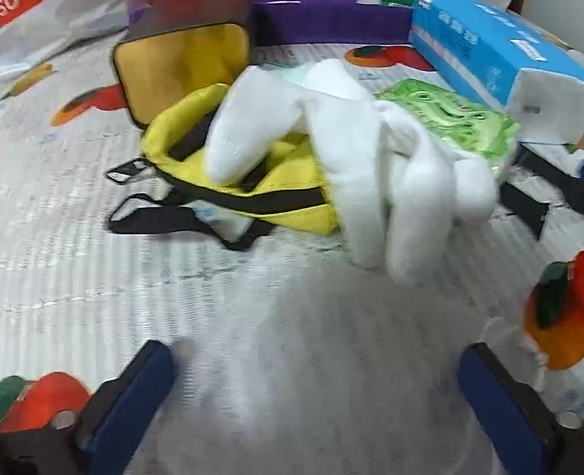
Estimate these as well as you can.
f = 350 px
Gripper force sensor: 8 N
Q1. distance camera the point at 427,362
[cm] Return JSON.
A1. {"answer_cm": 10.8}

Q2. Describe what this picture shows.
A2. A gripper's two dark fingertips reach over a pale tablecloth printed with red fruit, with crumpled white, yellow and green items, a blue and white box and other objects further back.

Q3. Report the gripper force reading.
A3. The gripper force sensor reads 8 N.

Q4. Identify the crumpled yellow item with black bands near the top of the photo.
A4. It looks like a crumpled piece of soft material, such as a bag or wrapper, in yellow with black bands.

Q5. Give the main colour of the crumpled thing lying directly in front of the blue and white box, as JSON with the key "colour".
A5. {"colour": "green"}

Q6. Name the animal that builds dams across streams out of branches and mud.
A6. The beaver builds dams out of branches and mud.

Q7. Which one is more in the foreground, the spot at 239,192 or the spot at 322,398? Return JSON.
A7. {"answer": "spot at 322,398"}

